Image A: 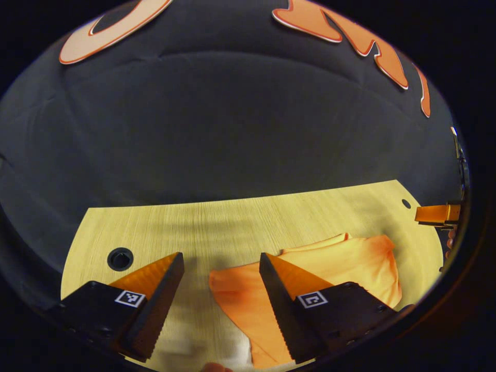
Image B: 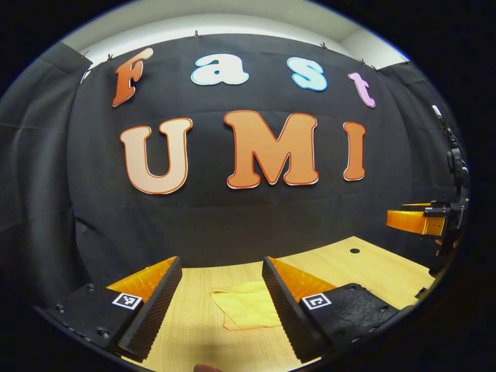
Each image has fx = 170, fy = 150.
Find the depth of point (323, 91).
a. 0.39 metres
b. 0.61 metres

b. 0.61 metres

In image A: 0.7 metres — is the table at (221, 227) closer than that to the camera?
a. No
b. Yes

b. Yes

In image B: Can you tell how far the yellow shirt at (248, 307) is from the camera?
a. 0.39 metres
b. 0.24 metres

a. 0.39 metres

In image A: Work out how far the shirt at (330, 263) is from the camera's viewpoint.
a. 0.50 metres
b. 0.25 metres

b. 0.25 metres

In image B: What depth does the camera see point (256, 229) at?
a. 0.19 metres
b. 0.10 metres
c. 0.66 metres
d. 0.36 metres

c. 0.66 metres

